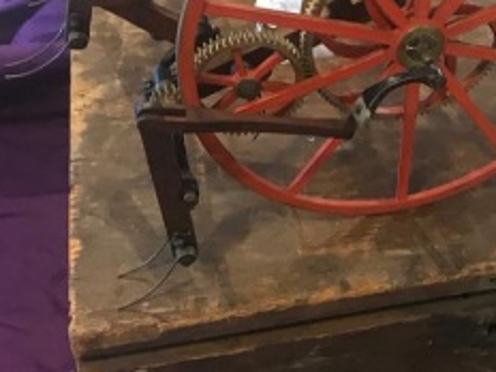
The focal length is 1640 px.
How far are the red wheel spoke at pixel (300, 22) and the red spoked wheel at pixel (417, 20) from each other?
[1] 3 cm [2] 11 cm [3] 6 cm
[3] 6 cm
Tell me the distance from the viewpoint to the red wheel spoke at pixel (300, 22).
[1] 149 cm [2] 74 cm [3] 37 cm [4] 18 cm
[2] 74 cm
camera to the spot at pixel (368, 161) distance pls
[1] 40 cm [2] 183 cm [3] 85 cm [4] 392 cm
[3] 85 cm
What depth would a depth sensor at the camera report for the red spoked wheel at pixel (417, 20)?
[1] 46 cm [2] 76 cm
[2] 76 cm
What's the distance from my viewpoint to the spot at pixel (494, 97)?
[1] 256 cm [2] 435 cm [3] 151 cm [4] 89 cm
[4] 89 cm
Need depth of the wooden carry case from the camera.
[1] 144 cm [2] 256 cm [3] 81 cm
[3] 81 cm
